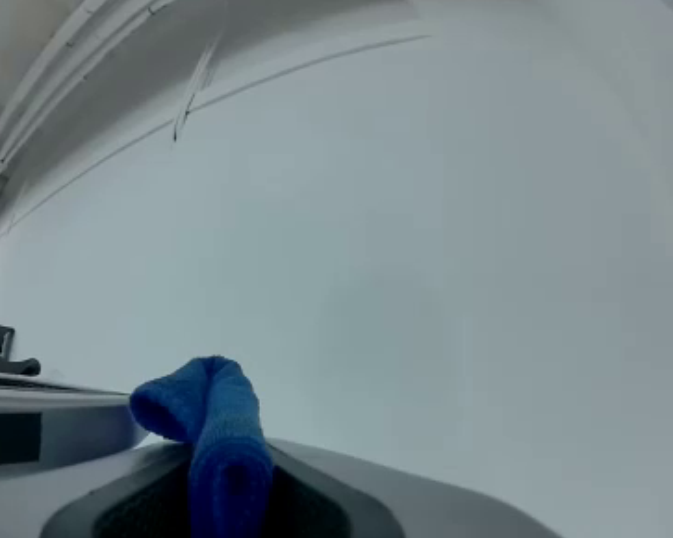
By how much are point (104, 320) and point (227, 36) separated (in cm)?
150.0

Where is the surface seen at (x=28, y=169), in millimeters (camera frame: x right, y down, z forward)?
(-2952, -1153, 1642)

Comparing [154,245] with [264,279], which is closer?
[264,279]

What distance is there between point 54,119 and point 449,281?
3.52 meters

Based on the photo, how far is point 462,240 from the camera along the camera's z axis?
1.650 feet

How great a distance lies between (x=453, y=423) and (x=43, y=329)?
4.552 feet

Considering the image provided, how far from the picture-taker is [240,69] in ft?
3.17

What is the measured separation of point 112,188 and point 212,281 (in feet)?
2.64

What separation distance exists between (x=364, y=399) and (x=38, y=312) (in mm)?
1385

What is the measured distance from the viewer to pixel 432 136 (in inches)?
23.54

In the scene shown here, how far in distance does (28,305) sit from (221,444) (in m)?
1.62

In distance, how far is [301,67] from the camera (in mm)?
824

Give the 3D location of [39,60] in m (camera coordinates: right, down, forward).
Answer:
(-1.510, -1.304, 0.806)

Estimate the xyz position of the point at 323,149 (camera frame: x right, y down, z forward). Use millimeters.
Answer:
(-19, -280, 657)

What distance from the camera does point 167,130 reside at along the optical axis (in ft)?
3.02

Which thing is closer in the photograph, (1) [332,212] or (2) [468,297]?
(2) [468,297]

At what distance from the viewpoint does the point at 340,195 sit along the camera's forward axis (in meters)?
0.60

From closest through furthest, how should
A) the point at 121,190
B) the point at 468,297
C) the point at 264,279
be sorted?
the point at 468,297, the point at 264,279, the point at 121,190

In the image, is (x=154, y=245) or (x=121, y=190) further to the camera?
(x=121, y=190)

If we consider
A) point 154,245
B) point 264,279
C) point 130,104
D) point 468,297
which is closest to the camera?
point 468,297

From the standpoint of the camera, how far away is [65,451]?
0.06 metres

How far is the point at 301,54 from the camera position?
0.85 metres

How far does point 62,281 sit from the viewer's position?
2.572ft
